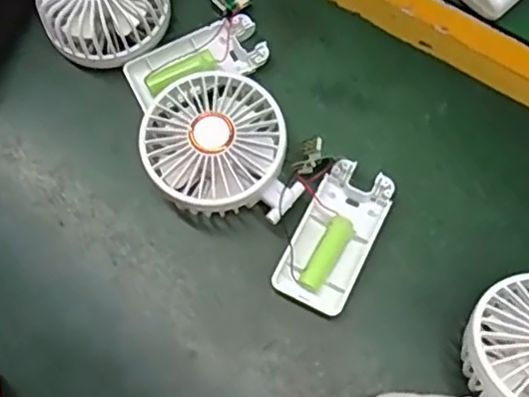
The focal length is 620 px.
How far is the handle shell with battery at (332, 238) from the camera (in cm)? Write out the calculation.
Edge pixels: (379, 172), (311, 309)
Actual size ~ 9.5 cm
Size in pixels = sqrt((379 - 311)**2 + (309 - 172)**2) = 153 px
Depth = focal length * actual size / size in pixels = 620 * 9.5 / 153 = 38.5 cm
